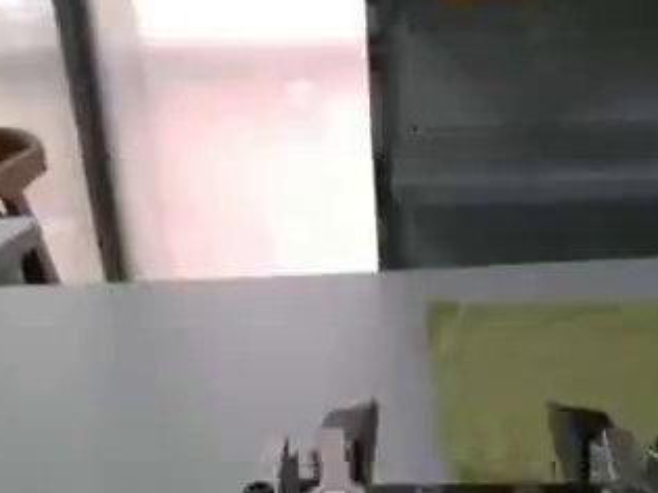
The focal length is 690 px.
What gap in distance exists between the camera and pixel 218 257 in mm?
1788

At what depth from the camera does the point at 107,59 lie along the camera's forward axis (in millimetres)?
1674

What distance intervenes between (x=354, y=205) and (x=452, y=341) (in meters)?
1.270

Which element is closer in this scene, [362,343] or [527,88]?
[362,343]

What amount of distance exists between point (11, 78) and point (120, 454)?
5.218ft

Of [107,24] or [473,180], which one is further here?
[107,24]

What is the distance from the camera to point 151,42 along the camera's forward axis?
1.646 metres

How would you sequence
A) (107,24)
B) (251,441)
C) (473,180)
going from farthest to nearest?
1. (107,24)
2. (473,180)
3. (251,441)

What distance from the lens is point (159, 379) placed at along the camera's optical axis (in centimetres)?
42.1

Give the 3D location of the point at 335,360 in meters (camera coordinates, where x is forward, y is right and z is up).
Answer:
(0.423, 0.005, -0.069)

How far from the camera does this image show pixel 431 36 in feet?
4.417

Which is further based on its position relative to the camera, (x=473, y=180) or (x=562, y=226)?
(x=562, y=226)

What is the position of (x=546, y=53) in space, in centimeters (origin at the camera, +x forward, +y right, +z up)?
(133.5, 43.5, 38.6)

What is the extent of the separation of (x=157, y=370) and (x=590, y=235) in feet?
3.894

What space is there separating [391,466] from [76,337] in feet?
0.851

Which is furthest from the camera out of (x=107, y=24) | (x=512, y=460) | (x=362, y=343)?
(x=107, y=24)

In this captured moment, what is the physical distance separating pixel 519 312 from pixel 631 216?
1.069 metres

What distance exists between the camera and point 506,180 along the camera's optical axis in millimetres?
1061

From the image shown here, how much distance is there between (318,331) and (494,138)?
3.087ft

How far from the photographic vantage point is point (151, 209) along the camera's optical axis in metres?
1.770

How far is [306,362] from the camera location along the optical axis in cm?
42.4

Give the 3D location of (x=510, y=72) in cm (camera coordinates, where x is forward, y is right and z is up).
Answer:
(135.2, 36.6, 35.0)

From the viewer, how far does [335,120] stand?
5.318 ft
